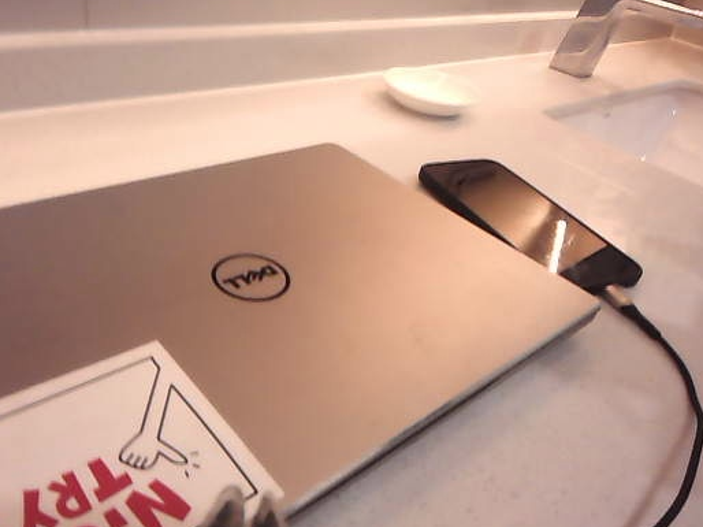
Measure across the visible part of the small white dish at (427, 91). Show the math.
Actual size ≈ 9.3 cm
Opposite edges: (385, 79), (475, 102)
Apparent size = √((475 - 385)² + (102 - 79)²) = 93 px
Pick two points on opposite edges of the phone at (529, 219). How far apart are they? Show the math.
Actual size ≈ 16.9 cm
Opposite edges: (436, 163), (634, 283)
Apparent size = √((634 - 436)² + (283 - 163)²) = 232 px
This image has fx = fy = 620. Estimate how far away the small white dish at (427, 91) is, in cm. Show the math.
Depth = focal length · actual size / apparent size = 620 · 9.3 / 93 = 62.0 cm
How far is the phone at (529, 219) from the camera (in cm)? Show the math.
Depth = focal length · actual size / apparent size = 620 · 16.9 / 232 = 45.2 cm
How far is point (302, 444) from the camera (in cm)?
23.6
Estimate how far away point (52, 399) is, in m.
0.234
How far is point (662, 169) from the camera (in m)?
0.604
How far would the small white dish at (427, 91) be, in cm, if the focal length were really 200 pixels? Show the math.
Depth = focal length · actual size / apparent size = 200 · 9.3 / 93 = 20.0 cm
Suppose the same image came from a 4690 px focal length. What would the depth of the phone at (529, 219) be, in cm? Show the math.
Depth = focal length · actual size / apparent size = 4690 · 16.9 / 232 = 341.6 cm
